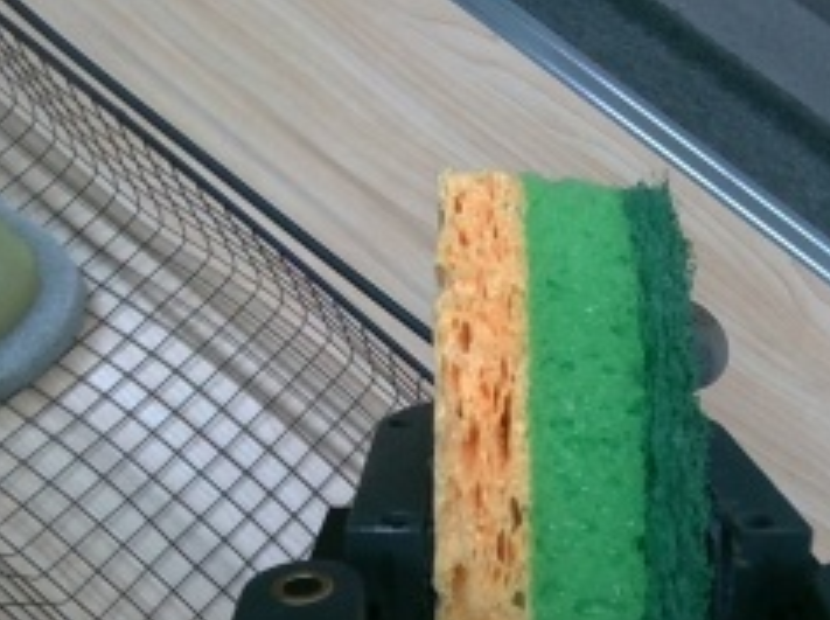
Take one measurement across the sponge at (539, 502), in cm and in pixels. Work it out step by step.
Actual span ≈ 2.6 cm
Edge pixels: (436, 502), (705, 502)
Span in pixels = 705 − 436 = 269 px
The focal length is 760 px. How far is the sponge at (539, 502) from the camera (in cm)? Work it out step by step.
Depth = focal length × actual span / span in pixels = 760 × 2.6 / 269 = 7.3 cm
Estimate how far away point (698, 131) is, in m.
1.179
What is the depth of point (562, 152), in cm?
39.0
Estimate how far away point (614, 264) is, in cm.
7.8
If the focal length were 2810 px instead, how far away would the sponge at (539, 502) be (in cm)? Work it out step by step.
Depth = focal length × actual span / span in pixels = 2810 × 2.6 / 269 = 27.2 cm
